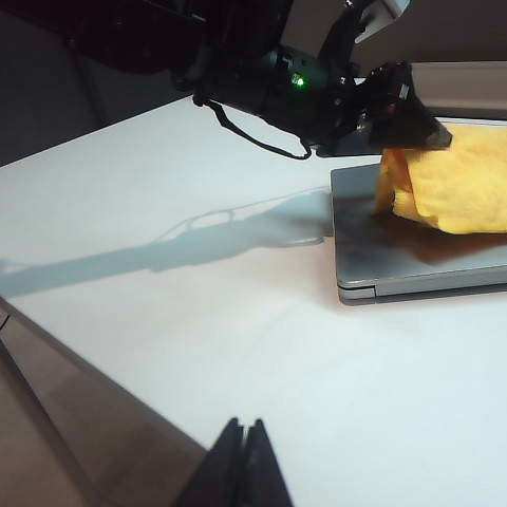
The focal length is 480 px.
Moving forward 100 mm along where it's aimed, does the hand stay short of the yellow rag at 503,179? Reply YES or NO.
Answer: YES.
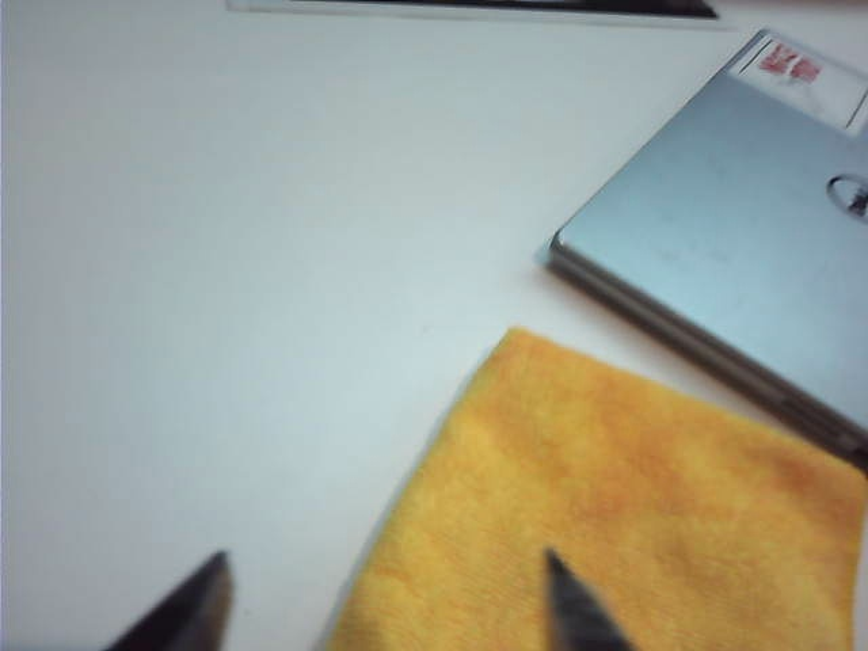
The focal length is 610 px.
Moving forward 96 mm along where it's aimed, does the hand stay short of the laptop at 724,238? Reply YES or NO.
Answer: YES.
